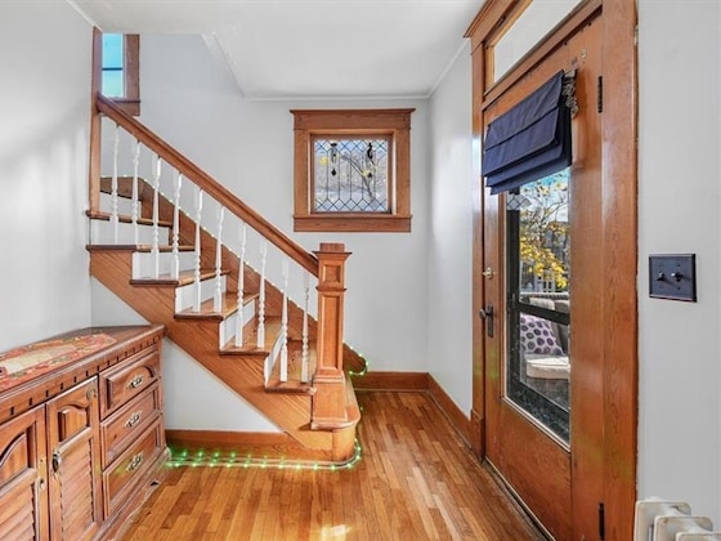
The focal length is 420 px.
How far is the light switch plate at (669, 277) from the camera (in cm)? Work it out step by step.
Edges: (648, 277), (696, 277)
Actual size: about 12.4 cm
Size in the image = 696 - 648 = 48 px
Depth = focal length * actual size / size in the image = 420 * 12.4 / 48 = 108.5 cm
